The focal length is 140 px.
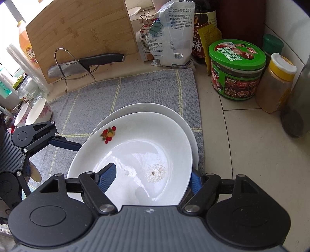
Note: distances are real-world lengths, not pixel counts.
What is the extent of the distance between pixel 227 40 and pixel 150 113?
0.211 m

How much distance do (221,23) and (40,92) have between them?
714 mm

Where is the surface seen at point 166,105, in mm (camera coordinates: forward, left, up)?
(260, -30, 50)

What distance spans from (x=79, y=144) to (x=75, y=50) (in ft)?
0.918

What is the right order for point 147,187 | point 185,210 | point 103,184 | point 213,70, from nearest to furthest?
point 185,210 → point 103,184 → point 147,187 → point 213,70

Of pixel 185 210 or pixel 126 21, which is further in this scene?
pixel 126 21

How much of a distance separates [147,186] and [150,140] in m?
0.055

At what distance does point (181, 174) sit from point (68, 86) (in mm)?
490

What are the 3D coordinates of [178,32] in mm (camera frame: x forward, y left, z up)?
(226, -54, 195)

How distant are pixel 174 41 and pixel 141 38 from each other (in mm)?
98

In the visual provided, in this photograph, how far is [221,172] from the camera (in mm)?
182

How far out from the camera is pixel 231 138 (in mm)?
199

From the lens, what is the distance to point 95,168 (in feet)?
0.626

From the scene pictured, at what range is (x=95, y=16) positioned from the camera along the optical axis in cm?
23.8

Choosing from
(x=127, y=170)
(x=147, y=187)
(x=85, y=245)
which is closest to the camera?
(x=85, y=245)

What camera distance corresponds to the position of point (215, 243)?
0.034 metres

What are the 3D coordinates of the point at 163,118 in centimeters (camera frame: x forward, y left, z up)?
(16.8, -1.6, 1.7)

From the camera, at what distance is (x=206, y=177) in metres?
0.094

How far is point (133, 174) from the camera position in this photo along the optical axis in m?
0.166

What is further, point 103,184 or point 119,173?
point 119,173

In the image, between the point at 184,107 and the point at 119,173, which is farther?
the point at 184,107

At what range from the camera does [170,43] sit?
25.5cm

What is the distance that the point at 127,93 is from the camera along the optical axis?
310mm
